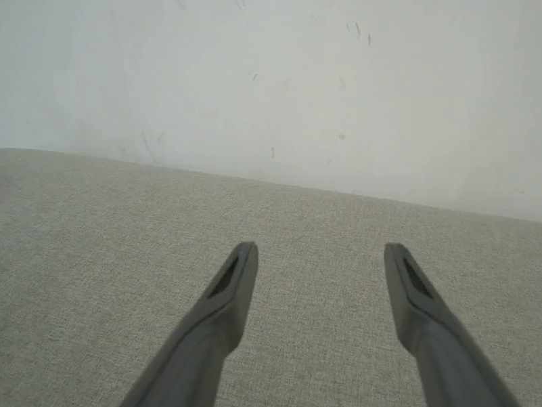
> Is distance camera to the point at column 392, row 211 smaller than 22 cm? (yes/no)
No
> The point at column 437, row 203 and the point at column 195, row 233: which is further from the camera? Reply in plain English.
Of the point at column 437, row 203 and the point at column 195, row 233, the one with the larger depth is the point at column 437, row 203.
> Given 100 cm, is the point at column 209, row 88 nearer the camera than that? (yes/no)
Yes
> Along the viewing direction, how far away is the point at column 95, row 243? Measure in cm. Roughly is fine. Reply in plain English.
The point at column 95, row 243 lies at roughly 36 cm from the camera.
> the point at column 455, row 177 further than 72 cm from cam
(yes/no)
No
> Work out how far the point at column 87, row 393 is from the camera's viewpoint. Measure in cm. Roughly is fine. Reply in plain English.
The point at column 87, row 393 is at a depth of 24 cm.
